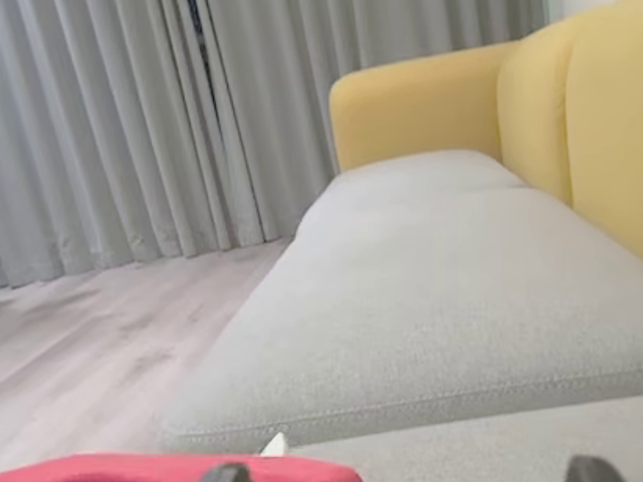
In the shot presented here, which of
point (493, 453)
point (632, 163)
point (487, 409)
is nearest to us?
point (493, 453)

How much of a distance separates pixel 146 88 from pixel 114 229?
0.68 meters

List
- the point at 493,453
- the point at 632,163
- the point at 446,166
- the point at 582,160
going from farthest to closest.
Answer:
1. the point at 446,166
2. the point at 582,160
3. the point at 632,163
4. the point at 493,453

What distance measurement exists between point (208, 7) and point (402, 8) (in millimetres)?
859

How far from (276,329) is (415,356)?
208mm

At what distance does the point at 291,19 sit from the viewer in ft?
12.34

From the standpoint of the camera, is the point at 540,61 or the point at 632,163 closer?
the point at 632,163

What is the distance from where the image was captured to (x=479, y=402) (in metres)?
0.63

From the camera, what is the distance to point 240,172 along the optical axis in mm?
3881

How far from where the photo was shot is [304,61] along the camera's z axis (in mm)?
3782

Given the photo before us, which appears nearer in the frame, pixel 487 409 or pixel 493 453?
pixel 493 453

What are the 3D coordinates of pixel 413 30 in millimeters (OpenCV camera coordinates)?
(421, -914, 3711)

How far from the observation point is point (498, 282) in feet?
2.77

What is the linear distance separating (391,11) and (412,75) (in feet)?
3.11

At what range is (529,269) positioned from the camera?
0.89 metres

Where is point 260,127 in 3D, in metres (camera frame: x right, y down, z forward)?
(-0.274, -0.506, 3.848)

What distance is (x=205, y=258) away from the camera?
3.71m

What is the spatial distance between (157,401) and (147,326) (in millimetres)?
815

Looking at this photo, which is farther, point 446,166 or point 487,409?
point 446,166

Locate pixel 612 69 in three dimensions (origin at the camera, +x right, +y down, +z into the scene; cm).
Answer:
(44.3, -25.8, 122.2)

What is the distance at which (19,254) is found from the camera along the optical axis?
4037 mm

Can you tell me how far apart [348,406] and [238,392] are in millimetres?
113

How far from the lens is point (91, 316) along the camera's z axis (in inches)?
116.14
